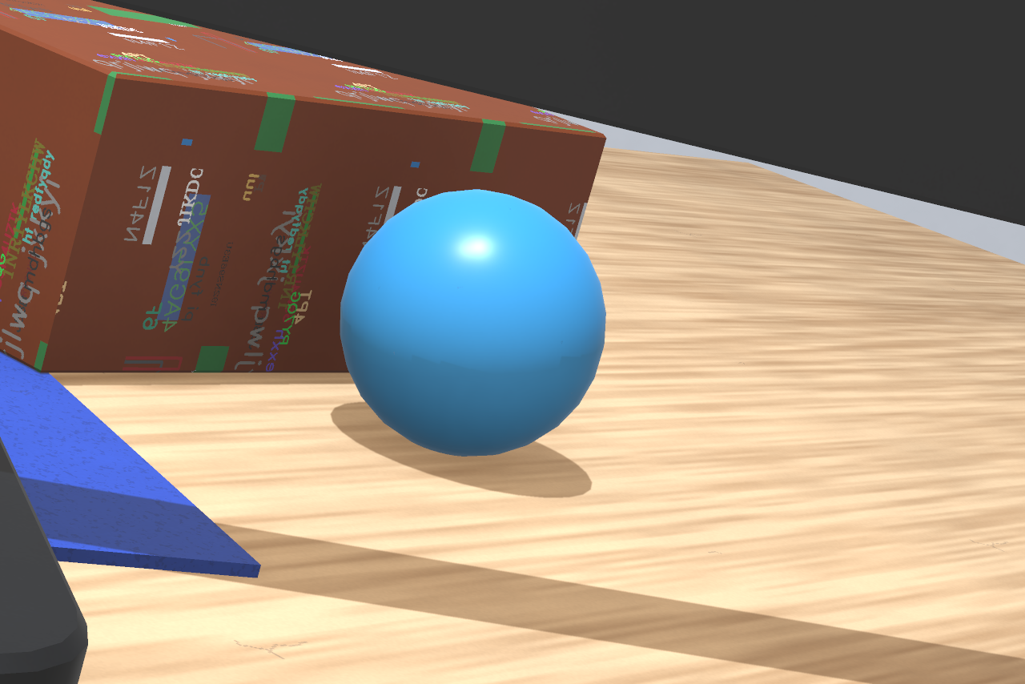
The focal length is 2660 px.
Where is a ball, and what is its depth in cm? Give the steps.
Location: (472, 323)
Edges: (437, 451), (508, 194)
Apparent size = √((508 − 437)² + (451 − 194)²) = 267 px
Actual size ≈ 5.6 cm
Depth = focal length × actual size / apparent size = 2660 × 5.6 / 267 = 55.8 cm
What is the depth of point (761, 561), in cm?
55.7
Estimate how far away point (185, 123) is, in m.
0.536
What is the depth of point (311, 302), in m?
0.586
